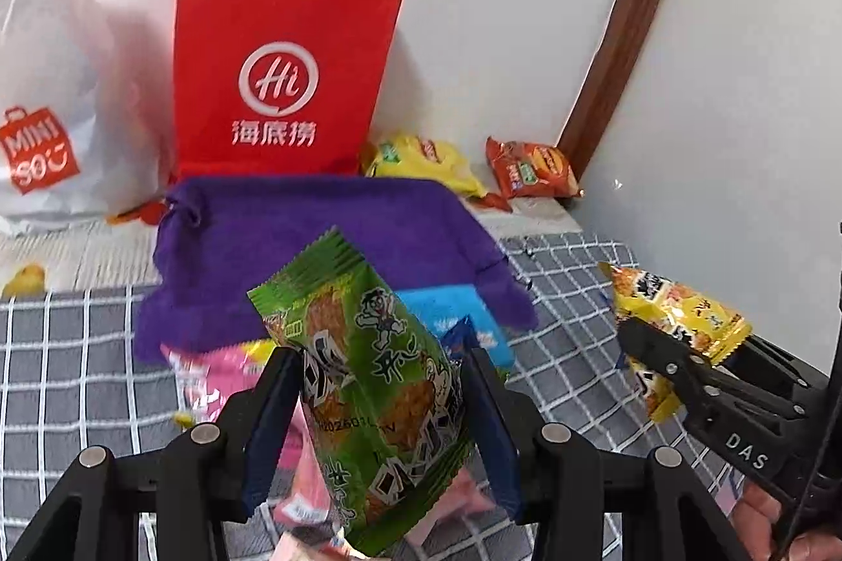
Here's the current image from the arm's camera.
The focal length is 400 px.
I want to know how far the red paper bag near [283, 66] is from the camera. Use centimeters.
37.0
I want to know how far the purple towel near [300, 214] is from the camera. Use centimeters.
45.2
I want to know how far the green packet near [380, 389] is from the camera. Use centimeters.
9.4
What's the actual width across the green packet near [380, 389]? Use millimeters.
42
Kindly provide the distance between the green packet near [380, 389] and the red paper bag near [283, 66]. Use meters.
0.373
